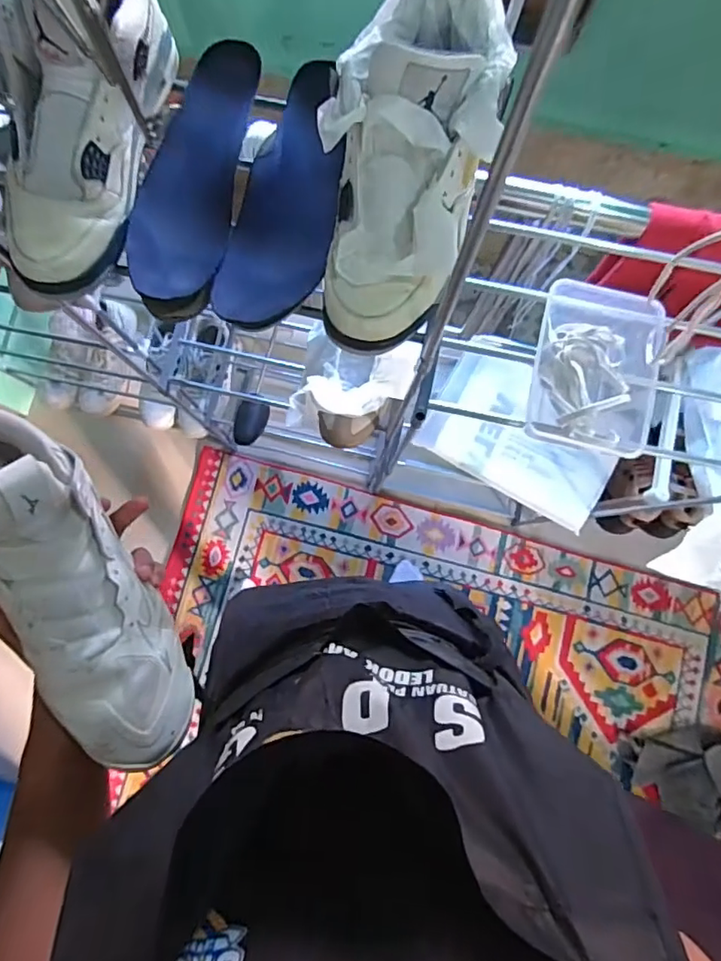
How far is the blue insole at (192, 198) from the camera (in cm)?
49.8
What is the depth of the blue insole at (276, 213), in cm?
49.4
